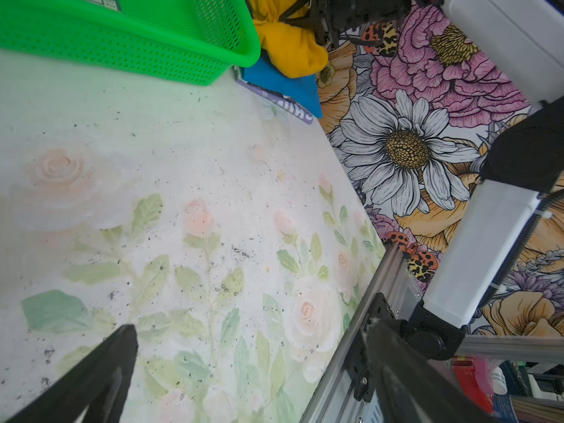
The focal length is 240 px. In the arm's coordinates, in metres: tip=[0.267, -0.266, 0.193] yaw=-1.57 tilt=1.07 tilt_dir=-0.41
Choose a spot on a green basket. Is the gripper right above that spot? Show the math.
Green basket: pixel (181, 40)
Spot straight below the gripper: (134, 337)
Gap right in the picture ≈ -0.032 m (measured parallel to the ground, though from here the point appears right of the landing spot)
Gap up in the picture ≈ 0.273 m
Picture right, in the arm's axes = (cos(yaw), sin(yaw)) = (cos(-1.57), sin(-1.57)) = (0.001, -1.000)
Picture up, in the arm's axes = (-sin(yaw), cos(yaw)) = (1.000, 0.001)
Move = gap right * picture right + gap up * picture up = -0.032 * (0.001, -1.000) + 0.273 * (1.000, 0.001) = (0.273, 0.032) m
Goal = tip + move = (0.267, -0.266) + (0.273, 0.032) = (0.540, -0.234) m
Distance to move = sqrt(0.273^2 + 0.032^2) = 0.275 m
Lined up (within 0.02 m)? 0.275 >= 0.02, so no
